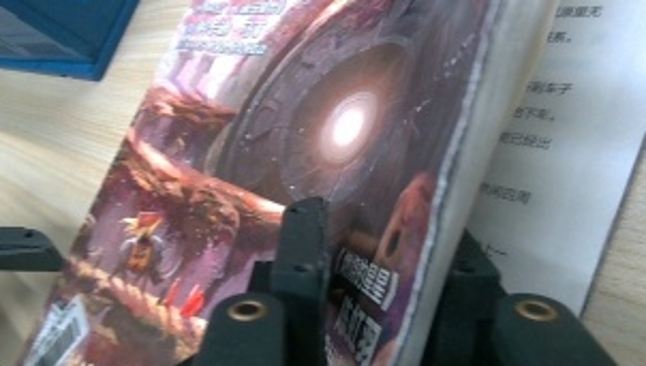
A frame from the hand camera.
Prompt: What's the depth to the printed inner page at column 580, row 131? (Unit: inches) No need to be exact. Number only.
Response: 4

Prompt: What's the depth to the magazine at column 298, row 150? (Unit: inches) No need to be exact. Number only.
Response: 5

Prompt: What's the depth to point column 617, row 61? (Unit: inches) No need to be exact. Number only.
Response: 4

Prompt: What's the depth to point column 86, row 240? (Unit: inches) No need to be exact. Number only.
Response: 8

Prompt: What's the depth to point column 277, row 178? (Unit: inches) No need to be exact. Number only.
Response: 5

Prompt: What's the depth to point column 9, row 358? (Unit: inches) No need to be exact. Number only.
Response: 8

